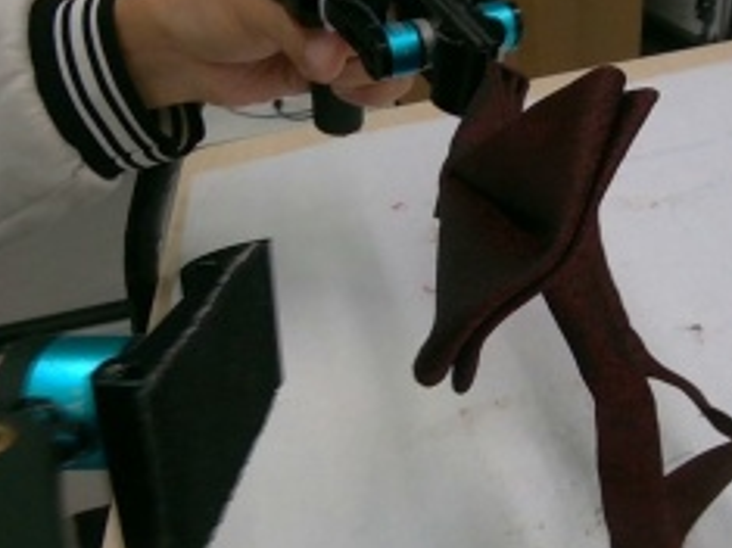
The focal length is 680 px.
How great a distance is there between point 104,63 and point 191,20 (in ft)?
0.163

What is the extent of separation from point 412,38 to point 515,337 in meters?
0.179

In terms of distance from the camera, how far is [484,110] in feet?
0.569

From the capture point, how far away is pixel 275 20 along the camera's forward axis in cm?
24.0

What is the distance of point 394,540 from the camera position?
25.3cm

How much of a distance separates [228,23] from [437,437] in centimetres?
18.6

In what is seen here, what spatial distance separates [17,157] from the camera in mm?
319

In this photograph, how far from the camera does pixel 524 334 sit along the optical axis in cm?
32.7

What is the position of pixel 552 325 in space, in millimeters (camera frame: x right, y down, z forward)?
(93, 26, 329)

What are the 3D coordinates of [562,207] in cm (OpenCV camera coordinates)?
(3.1, -1.1, 10.5)

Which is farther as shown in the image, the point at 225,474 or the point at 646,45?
the point at 646,45

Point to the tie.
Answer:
(531, 225)

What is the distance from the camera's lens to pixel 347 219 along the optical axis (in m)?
0.450

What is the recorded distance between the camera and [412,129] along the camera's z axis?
55.1 cm

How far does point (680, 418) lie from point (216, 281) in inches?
9.41

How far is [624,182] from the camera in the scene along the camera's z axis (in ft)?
1.401

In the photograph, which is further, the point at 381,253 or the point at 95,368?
the point at 381,253
